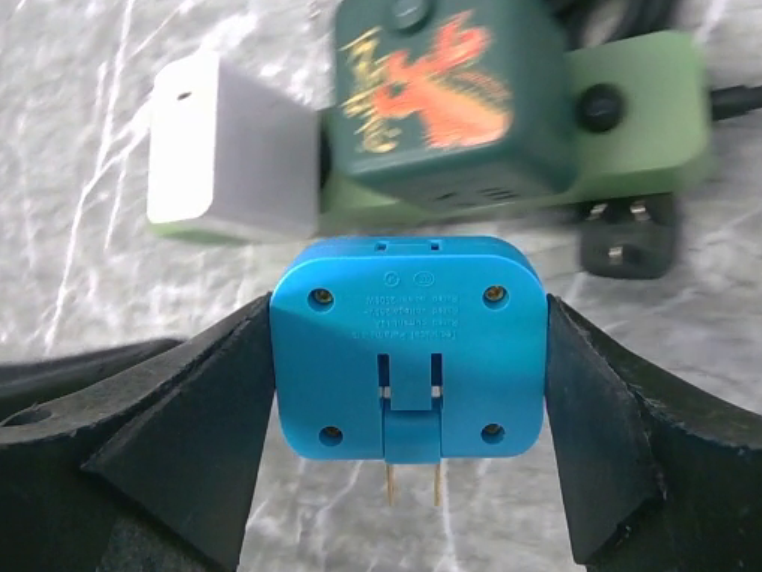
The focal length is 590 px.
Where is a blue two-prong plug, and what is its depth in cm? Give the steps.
Position in the image: (409, 354)
Opposite edges: (408, 238), (408, 463)
Size in the image = 463 - 238 = 225 px
Actual size ~ 5.7 cm
Distance from the camera = focal length * actual size / size in the image = 590 * 5.7 / 225 = 14.9 cm
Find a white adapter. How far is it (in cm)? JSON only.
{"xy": [225, 159], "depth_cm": 19.0}
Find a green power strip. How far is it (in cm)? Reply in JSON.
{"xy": [639, 108], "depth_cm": 18.5}
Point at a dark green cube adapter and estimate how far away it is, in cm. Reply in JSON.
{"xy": [440, 86], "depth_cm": 14.8}
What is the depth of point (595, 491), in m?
0.097
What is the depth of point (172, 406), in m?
0.087
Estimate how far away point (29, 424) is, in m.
0.071
